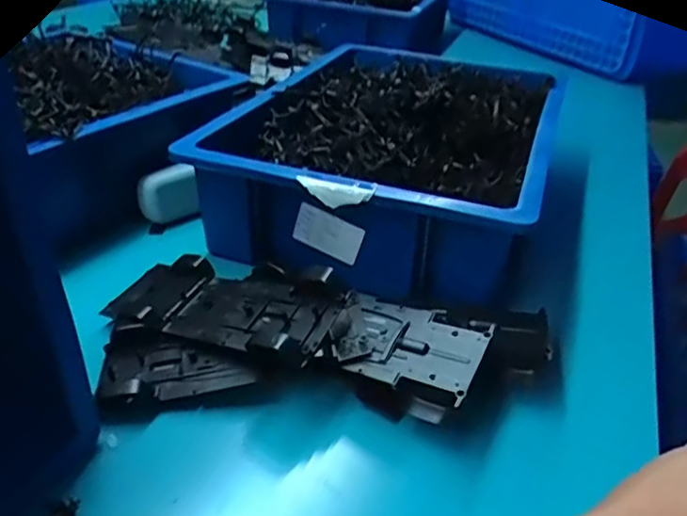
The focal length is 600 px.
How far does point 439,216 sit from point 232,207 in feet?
0.620

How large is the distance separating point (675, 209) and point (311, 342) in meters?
1.910

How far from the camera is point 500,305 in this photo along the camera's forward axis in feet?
1.798

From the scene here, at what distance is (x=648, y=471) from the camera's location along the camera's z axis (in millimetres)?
308

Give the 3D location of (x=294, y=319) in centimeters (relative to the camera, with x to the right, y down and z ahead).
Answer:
(-3.5, 4.4, 43.0)

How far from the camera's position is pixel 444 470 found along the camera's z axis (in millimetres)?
416

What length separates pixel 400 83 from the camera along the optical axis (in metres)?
0.703

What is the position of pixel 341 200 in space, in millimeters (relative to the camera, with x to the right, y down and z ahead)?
(-2, -46, 473)

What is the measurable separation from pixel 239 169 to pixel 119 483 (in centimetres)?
25.8

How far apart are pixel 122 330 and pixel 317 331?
6.01 inches

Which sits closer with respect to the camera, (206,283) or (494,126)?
(206,283)

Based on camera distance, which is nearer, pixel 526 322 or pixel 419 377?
pixel 419 377

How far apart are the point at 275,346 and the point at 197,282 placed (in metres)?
0.134

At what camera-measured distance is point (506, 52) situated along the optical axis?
55.87 inches

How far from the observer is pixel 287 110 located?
66.0 centimetres

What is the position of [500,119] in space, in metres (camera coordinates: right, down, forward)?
(0.188, -0.167, 0.720)

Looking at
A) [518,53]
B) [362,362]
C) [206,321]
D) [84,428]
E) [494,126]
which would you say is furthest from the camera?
[518,53]

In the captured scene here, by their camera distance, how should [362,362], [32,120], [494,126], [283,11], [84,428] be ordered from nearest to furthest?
[84,428] < [362,362] < [32,120] < [494,126] < [283,11]

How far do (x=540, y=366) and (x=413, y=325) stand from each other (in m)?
0.099

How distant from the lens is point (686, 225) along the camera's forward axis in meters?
2.064

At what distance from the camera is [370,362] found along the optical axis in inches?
16.12

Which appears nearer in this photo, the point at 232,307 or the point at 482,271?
the point at 232,307

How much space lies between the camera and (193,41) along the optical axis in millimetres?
1116
